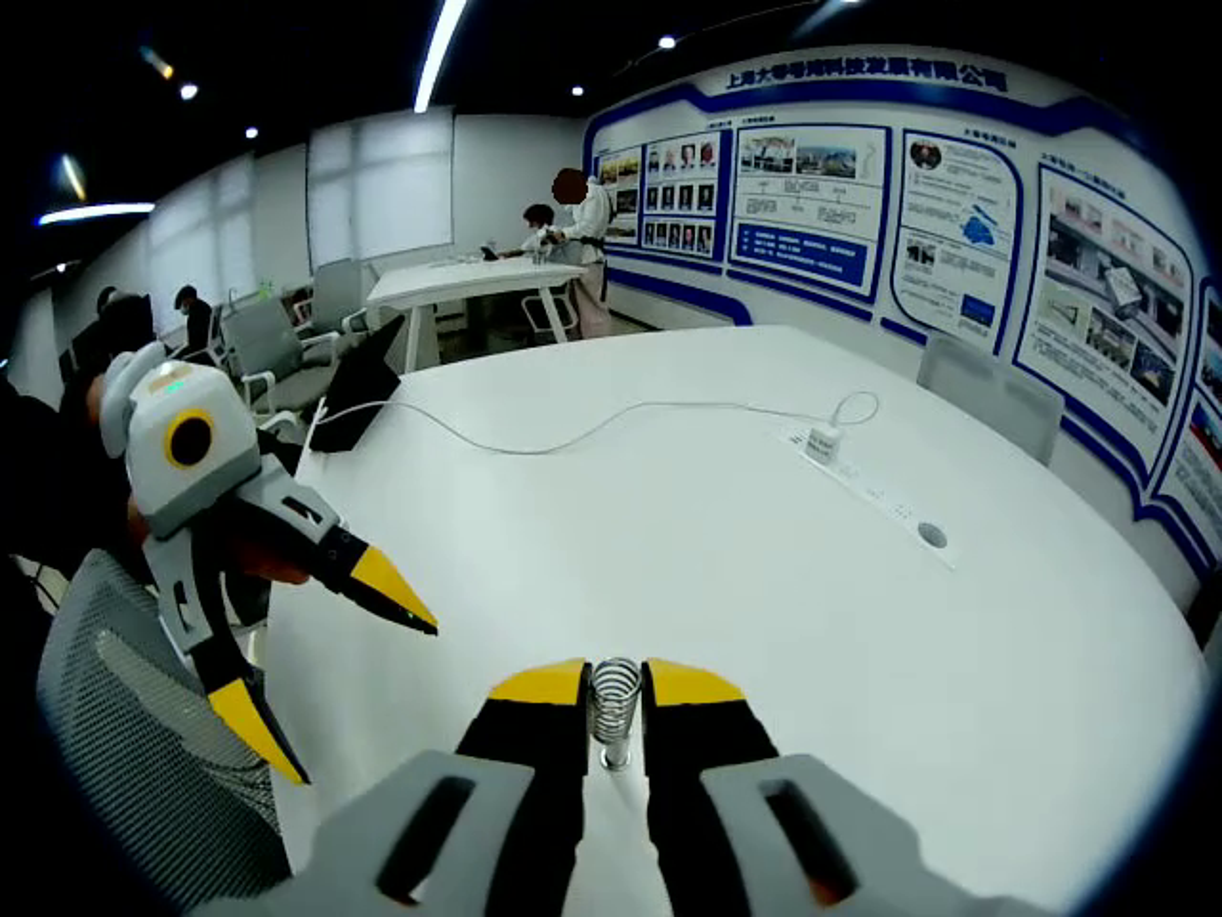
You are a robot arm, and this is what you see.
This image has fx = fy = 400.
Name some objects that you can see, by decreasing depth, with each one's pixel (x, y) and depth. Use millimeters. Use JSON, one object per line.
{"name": "blue white wall poster", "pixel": [619, 170], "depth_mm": 3229}
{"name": "blue white wall poster", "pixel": [680, 172], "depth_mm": 2596}
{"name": "blue white wall poster", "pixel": [808, 201], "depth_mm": 1811}
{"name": "white table", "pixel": [407, 289], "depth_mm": 1675}
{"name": "white power adapter", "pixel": [823, 440], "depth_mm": 418}
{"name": "white power strip", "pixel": [930, 535], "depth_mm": 330}

